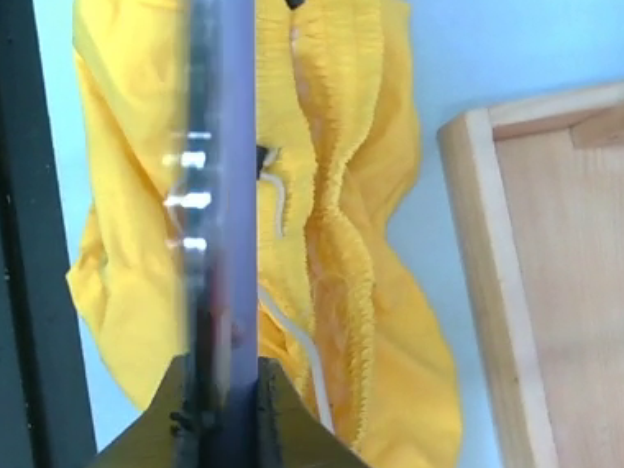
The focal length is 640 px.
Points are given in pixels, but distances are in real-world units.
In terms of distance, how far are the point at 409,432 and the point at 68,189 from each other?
27.9cm

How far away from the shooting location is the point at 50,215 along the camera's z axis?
0.433 m

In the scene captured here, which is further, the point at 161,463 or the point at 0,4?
the point at 0,4

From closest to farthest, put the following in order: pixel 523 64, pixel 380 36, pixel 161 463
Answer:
pixel 161 463
pixel 380 36
pixel 523 64

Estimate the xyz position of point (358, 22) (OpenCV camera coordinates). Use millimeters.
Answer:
(23, -109, 349)

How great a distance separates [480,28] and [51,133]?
311mm

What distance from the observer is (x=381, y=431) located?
40.6 cm

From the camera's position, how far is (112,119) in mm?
374

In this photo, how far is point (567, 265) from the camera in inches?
18.65

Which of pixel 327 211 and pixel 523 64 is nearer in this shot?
pixel 327 211

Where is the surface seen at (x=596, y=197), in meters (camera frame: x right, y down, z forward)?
(0.199, -0.024, 0.482)

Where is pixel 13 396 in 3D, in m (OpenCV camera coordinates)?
(-0.201, 0.109, 0.405)

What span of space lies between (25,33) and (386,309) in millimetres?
313

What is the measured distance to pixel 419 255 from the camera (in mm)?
462

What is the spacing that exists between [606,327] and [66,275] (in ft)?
1.251

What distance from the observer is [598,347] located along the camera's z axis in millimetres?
471

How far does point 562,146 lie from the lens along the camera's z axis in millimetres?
481

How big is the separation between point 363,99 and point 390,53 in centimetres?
7.6

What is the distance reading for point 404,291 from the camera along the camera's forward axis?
0.432m

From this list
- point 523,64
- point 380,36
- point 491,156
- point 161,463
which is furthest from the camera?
point 523,64

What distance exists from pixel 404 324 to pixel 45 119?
0.284 meters

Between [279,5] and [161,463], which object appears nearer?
[161,463]

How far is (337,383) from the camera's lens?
33.2 centimetres
